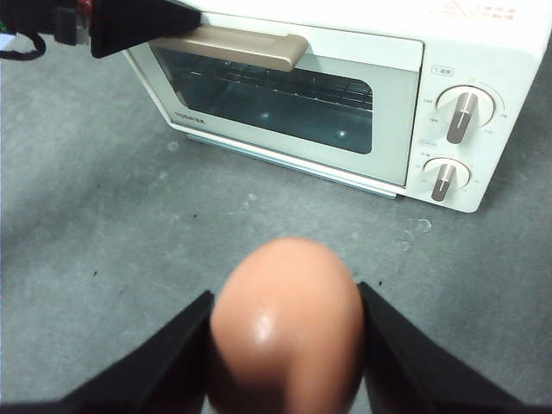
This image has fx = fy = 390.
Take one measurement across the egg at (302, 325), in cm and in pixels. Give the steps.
Actual size ≈ 3.8 cm
Edge pixels: (210, 325), (363, 325)
Size in pixels = 363 - 210 = 153 px
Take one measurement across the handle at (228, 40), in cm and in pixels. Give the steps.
Actual size ≈ 2.5 cm
Edge pixels: (226, 59), (230, 28)
Size in pixels = √((230 - 226)² + (59 - 28)²) = 31 px
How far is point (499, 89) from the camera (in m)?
0.240
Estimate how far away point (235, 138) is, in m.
0.447
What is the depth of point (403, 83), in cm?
27.1
